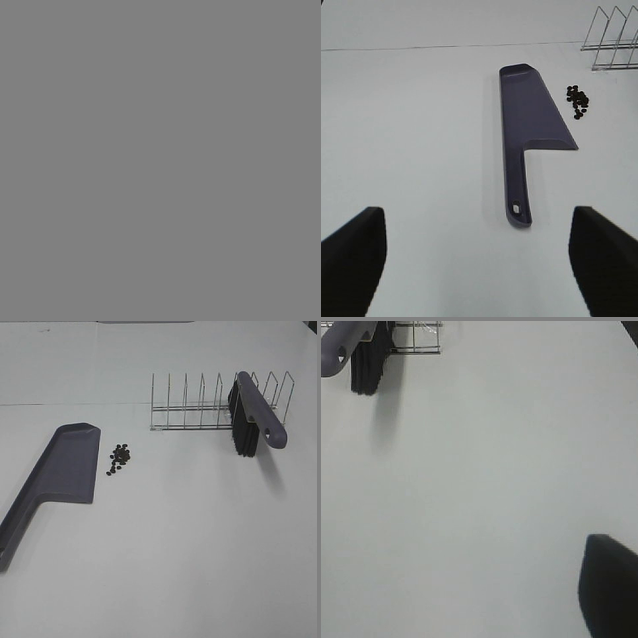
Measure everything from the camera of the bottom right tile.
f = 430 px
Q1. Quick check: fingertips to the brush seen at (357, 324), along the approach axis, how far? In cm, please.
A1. 34.7 centimetres.

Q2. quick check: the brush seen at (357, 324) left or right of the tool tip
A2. Left.

